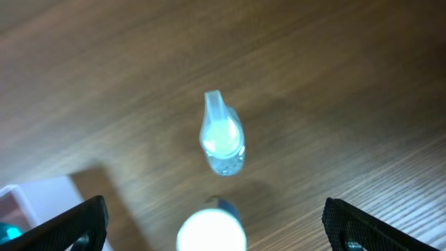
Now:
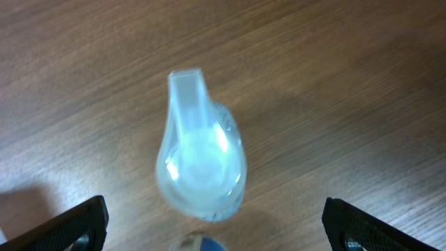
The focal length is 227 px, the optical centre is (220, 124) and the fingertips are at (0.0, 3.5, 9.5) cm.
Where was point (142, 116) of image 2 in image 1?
[173, 116]
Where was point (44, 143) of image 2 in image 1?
[105, 137]
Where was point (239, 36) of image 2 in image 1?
[241, 57]
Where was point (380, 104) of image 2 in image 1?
[345, 102]
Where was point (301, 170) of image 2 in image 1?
[288, 151]
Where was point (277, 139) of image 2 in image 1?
[269, 130]
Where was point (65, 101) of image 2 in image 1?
[119, 107]
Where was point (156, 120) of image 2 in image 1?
[183, 119]
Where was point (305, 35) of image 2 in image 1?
[291, 54]
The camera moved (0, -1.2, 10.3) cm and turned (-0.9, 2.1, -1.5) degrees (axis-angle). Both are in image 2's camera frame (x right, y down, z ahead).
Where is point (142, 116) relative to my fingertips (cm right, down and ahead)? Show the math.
In image 1: (173, 116)
Lens distortion: small
With the camera's turn undone = (173, 116) rotated by (0.9, -2.1, 1.5) degrees = (164, 111)
Shift in x = 164 − 142 = 22 px
Pixels from centre = 164 − 220 = -56 px
Depth = (focal length × move right − pixels from centre × move ahead) / shift = (227 × 0 − (-56) × 10.3) / 22 = (0 − (-576.8)) / 22 = 576.8 / 22 = 26.2 cm
Right of the camera = (x − centre x) × depth / focal length = (142 − 220) × 26.2 / 227 = -9.0 cm
Down from the camera = (y − centre y) × depth / focal length = (116 − 124) × 26.2 / 227 = -0.9 cm
Offset = (right, down, depth) − fingertips = (-9.0, -0.9, 26.2) − (0.0, 3.5, 9.5) = (-9.0, -4.4, 16.7) cm
Would closing now pinch that exact spot? no
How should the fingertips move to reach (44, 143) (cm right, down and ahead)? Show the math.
In image 1: (105, 137)
Lens distortion: small
With the camera's turn undone = (105, 137) rotated by (0.9, -2.1, 1.5) degrees = (94, 130)
Shift in x = 94 − 44 = 50 px
Pixels from centre = 94 − 220 = -126 px
Depth = (focal length × move right − pixels from centre × move ahead) / shift = (227 × 0 − (-126) × 10.3) / 50 = (0 − (-1297.8)) / 50 = 1297.8 / 50 = 26.0 cm
Right of the camera ≈ -20.5 cm
Down from the camera ≈ 2.1 cm
Offset = (right, down, depth) − fingertips = (-20.5, 2.1, 26.0) − (0.0, 3.5, 9.5) = (-20.5, -1.4, 16.5) cm
Would closing now pinch that exact spot? no
